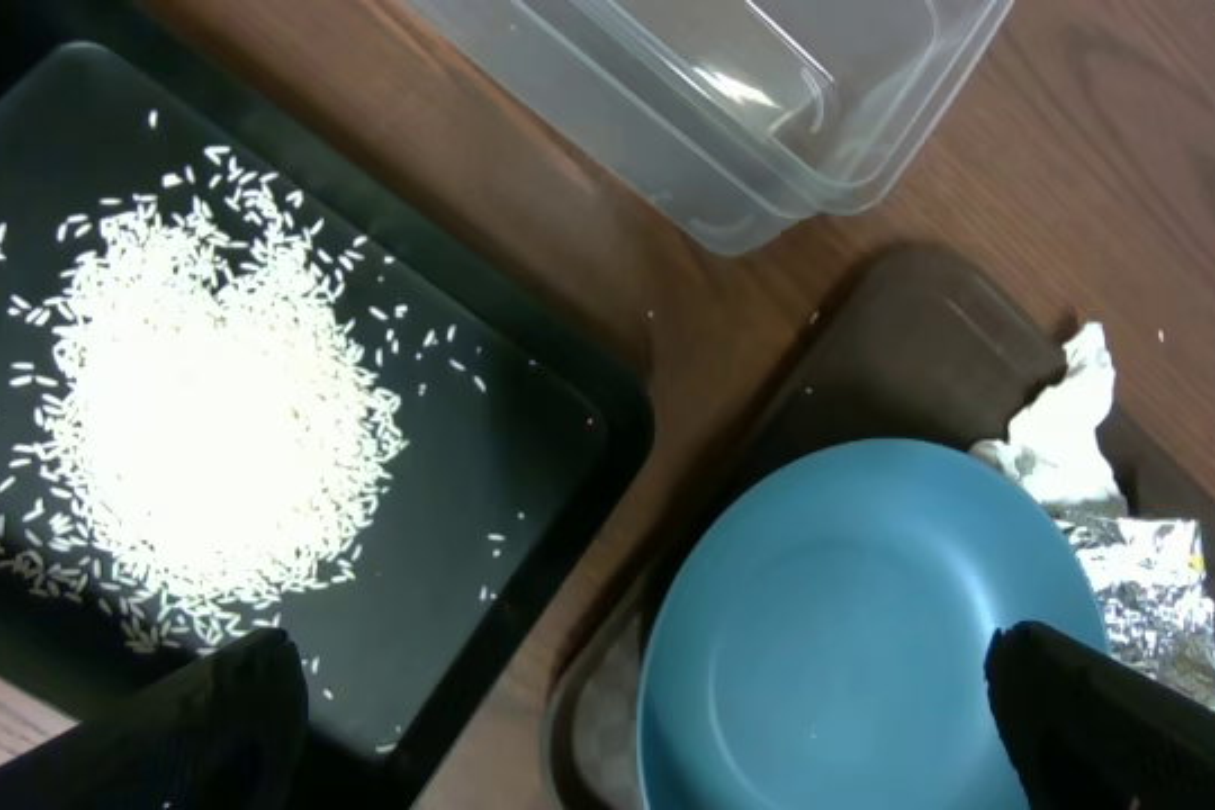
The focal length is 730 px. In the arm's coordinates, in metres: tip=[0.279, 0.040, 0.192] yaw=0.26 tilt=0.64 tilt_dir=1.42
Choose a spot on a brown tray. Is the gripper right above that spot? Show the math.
Brown tray: at (930, 361)
Spot straight below the gripper: (494, 553)
Offset right in the picture ≈ 0.201 m
Offset up in the picture ≈ 0.087 m
Picture right, in the arm's axes = (cos(yaw), sin(yaw)) = (cos(0.26), sin(0.26)) = (0.966, 0.257)
Picture up, in the arm's axes = (-sin(yaw), cos(yaw)) = (-0.257, 0.966)
Move = offset right × picture right + offset up × picture up = 0.201 × (0.966, 0.257) + 0.087 × (-0.257, 0.966) = (0.172, 0.136) m
Target = tip + move = (0.279, 0.040) + (0.172, 0.136) = (0.451, 0.176) m
Length of the move = √(0.172² + 0.136²) = 0.219 m
Lined up (within 0.02 m)? 0.219 ≥ 0.02, so no
